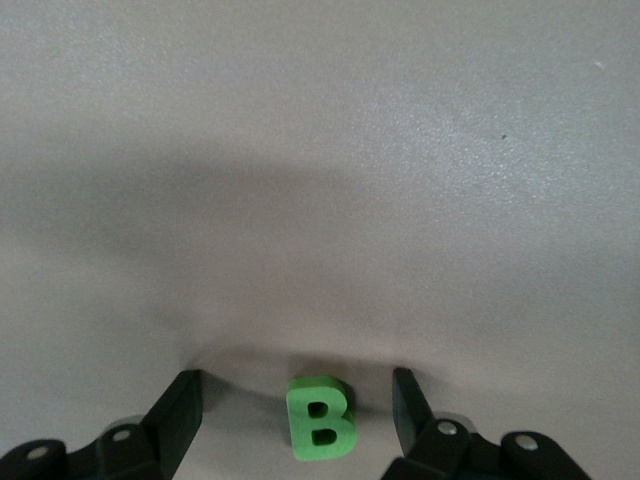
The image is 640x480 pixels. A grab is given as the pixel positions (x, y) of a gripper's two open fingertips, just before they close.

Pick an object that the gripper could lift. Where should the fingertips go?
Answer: [[262, 416], [382, 411]]

